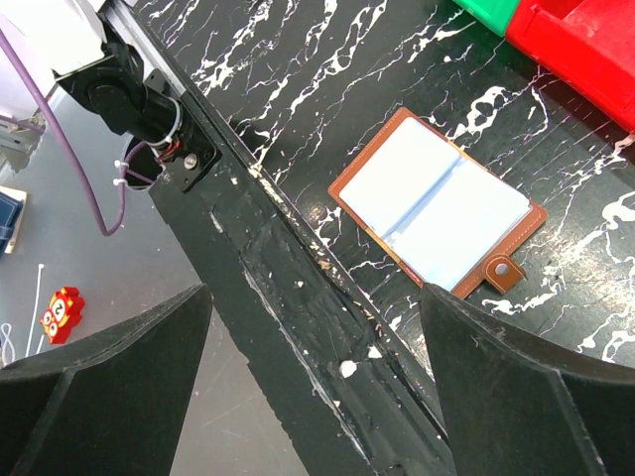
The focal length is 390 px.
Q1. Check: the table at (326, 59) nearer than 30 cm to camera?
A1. No.

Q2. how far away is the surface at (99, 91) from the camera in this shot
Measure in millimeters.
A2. 379 mm.

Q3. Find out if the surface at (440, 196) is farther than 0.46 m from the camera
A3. No.

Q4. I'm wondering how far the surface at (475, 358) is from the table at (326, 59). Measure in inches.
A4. 15.1 in.

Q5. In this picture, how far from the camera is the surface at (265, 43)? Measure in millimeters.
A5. 456 mm.

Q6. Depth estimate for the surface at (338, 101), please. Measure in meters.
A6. 0.393 m.

